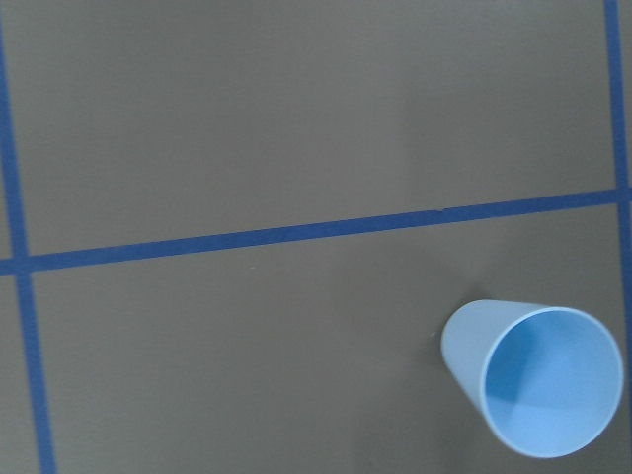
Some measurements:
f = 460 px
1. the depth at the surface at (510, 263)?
315 mm.
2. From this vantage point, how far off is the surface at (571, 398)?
257 mm.
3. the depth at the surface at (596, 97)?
317 mm.
